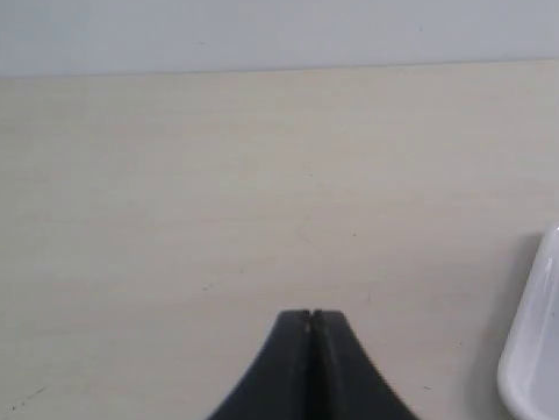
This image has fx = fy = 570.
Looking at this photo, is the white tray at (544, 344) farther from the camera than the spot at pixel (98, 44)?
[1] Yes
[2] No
[2] No
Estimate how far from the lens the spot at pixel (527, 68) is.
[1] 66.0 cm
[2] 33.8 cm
[1] 66.0 cm
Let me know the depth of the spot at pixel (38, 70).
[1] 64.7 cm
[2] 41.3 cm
[1] 64.7 cm
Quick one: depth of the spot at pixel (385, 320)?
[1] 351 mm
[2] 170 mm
[1] 351 mm
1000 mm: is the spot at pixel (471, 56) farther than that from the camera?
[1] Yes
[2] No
[2] No
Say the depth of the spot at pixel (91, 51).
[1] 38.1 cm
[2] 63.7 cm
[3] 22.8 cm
[2] 63.7 cm
